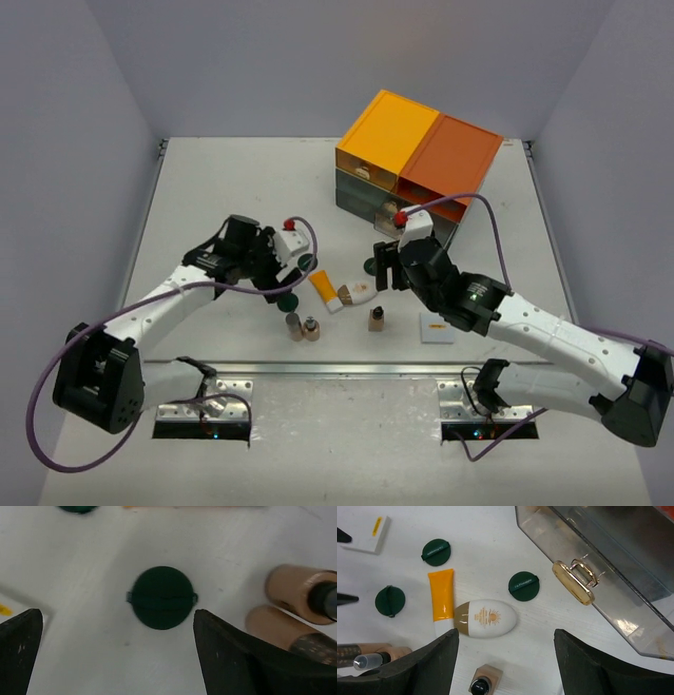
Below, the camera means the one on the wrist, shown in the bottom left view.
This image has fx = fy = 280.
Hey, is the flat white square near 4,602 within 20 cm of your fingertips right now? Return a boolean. true
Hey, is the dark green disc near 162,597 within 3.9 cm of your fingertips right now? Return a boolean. false
